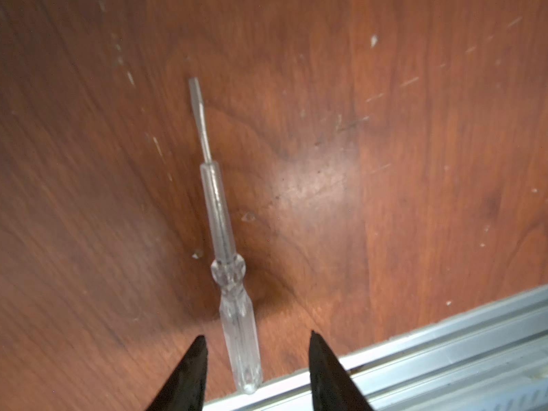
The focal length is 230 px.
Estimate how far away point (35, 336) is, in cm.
10.0
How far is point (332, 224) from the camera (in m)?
0.100
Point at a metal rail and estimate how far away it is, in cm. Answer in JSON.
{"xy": [469, 341], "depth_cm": 14.6}
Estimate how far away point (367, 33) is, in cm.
7.5
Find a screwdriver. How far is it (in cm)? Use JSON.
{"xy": [226, 245], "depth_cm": 9.0}
